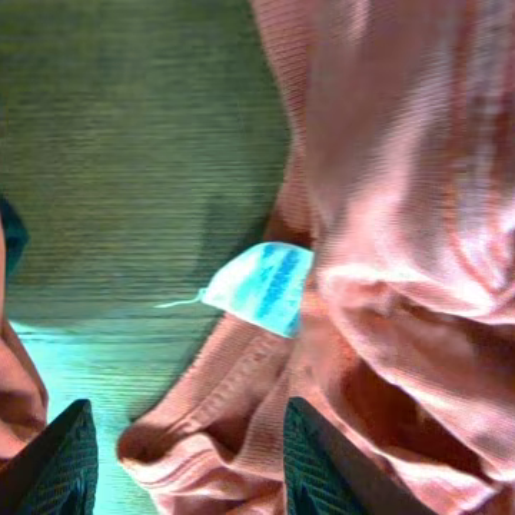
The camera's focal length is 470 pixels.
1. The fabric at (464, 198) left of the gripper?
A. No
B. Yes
A
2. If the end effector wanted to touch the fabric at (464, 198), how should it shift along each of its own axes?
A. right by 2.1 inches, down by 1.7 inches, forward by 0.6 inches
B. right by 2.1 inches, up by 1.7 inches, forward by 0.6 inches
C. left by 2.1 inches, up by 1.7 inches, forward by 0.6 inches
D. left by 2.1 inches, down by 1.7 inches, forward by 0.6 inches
B
